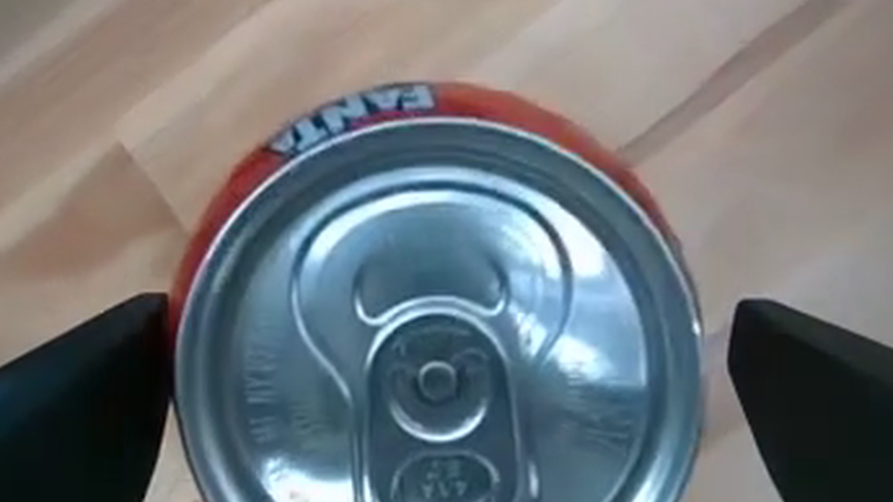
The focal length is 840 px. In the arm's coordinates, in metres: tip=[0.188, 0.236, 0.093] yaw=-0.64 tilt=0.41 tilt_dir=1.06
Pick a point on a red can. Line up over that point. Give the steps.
Red can: at (436, 392)
Going straight down, the gripper lands at: (457, 332)
Gap right in the image ≈ -0.003 m
Gap up in the image ≈ -0.002 m
Image right, in the arm's axes = (cos(yaw), sin(yaw)) = (cos(-0.64), sin(-0.64)) = (0.802, -0.597)
Image up, in the arm's axes = (-sin(yaw), cos(yaw)) = (0.597, 0.802)
Move = gap right · image right + gap up · image up = -0.003 · (0.802, -0.597) + (-0.002) · (0.597, 0.802) = (-0.004, 0.000) m
New position = tip + move = (0.188, 0.236) + (-0.004, 0.000) = (0.184, 0.236) m
Length of the move = √((-0.004)² + 0.000²) = 0.004 m
Lined up already (within 0.02 m)? 0.004 < 0.02, so yes
